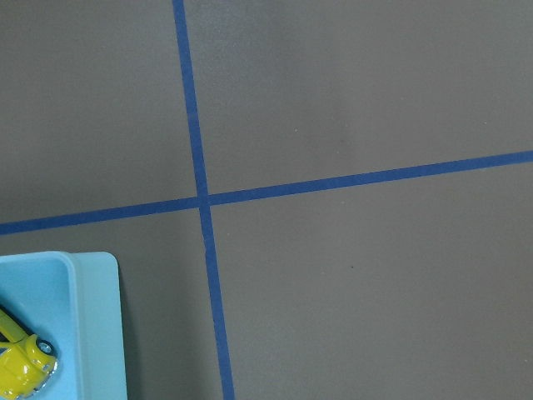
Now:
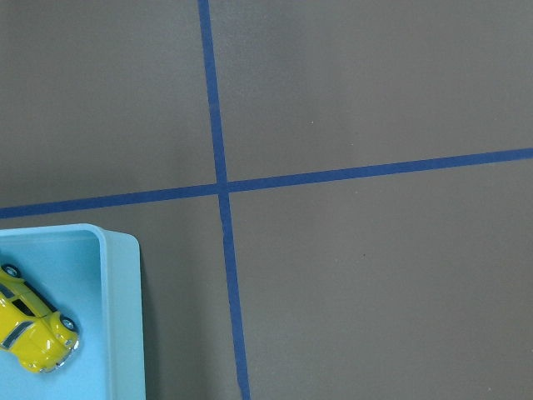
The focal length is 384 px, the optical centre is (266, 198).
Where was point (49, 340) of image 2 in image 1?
[25, 365]
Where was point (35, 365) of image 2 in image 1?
[11, 392]
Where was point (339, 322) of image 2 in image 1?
[327, 337]
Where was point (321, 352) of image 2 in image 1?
[309, 368]
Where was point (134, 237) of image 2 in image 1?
[112, 255]
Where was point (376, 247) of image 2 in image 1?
[365, 258]
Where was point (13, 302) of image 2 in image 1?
out of view
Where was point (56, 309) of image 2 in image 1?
[32, 332]
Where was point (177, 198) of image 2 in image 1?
[156, 213]
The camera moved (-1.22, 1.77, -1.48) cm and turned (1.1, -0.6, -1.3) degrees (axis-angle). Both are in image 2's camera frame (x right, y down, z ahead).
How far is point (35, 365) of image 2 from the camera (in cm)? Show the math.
Same point in image 1: (11, 392)
Lens distortion: small
Without the rotation = (11, 392) rotated by (-1.1, 0.6, 1.3) degrees = (10, 394)
Shift in y = 394 - 365 = 29 px
Pixels from centre = 394 - 198 = 196 px
Depth = (focal length * move down - pixels from centre * move ahead) / shift = (384 * 1.77 - 196 * (-1.48)) / 29 = (679.68 - (-290.08)) / 29 = 969.76 / 29 = 33.4 cm
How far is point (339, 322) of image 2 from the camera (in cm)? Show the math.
Same point in image 1: (327, 337)
Lens distortion: small
Without the rotation = (327, 337) rotated by (-1.1, 0.6, 1.3) degrees = (328, 347)
Shift in y = 347 - 322 = 25 px
Pixels from centre = 347 - 198 = 149 px
Depth = (focal length * move down - pixels from centre * move ahead) / shift = (384 * 1.77 - 149 * (-1.48)) / 25 = (679.68 - (-220.52)) / 25 = 900.2 / 25 = 36.0 cm
